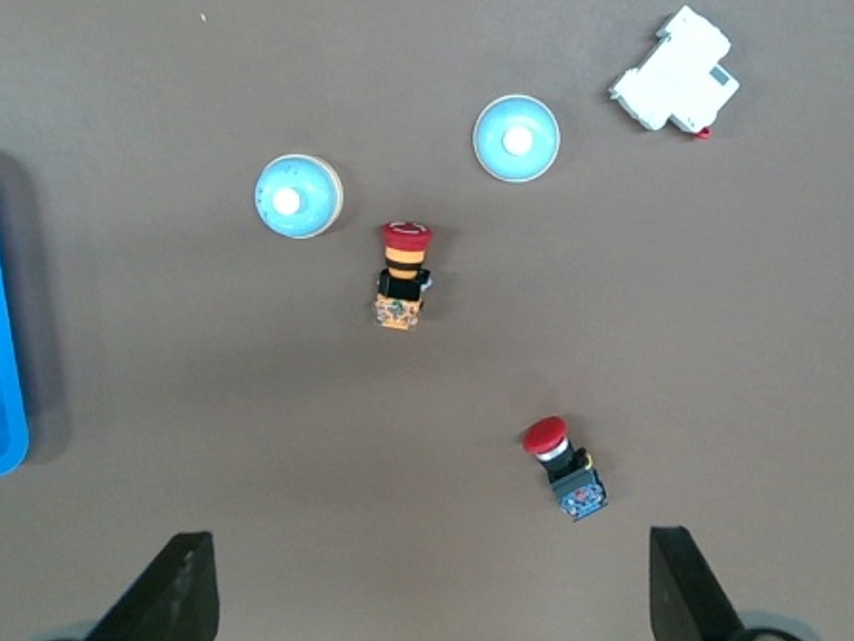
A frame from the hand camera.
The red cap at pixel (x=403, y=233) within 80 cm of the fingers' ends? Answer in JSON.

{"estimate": true}

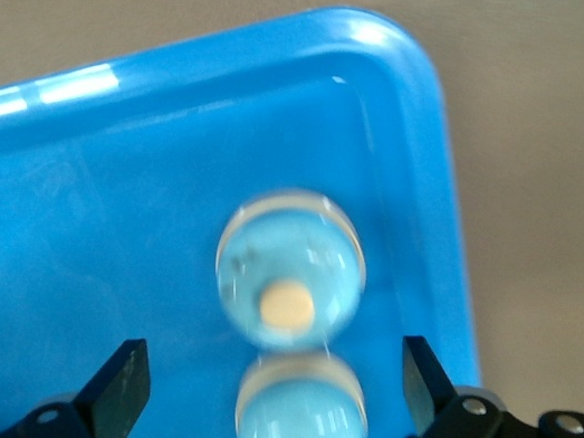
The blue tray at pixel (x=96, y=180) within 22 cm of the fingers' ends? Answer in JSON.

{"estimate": true}

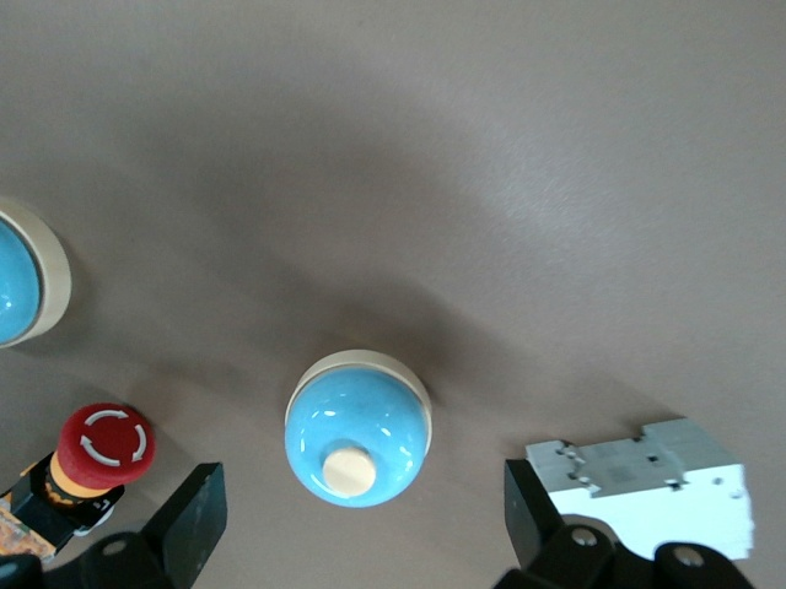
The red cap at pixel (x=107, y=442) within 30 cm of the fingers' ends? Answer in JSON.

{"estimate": true}

